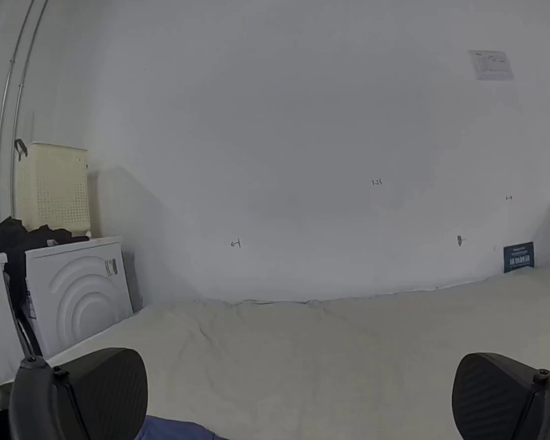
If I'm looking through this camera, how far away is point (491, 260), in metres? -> 0.981 metres
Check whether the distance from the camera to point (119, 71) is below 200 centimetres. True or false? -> True
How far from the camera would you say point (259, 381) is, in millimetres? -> 564 millimetres
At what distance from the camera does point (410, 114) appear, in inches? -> 41.4 inches
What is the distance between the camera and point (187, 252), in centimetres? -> 134.1 centimetres
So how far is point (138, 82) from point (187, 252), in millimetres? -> 1010 millimetres
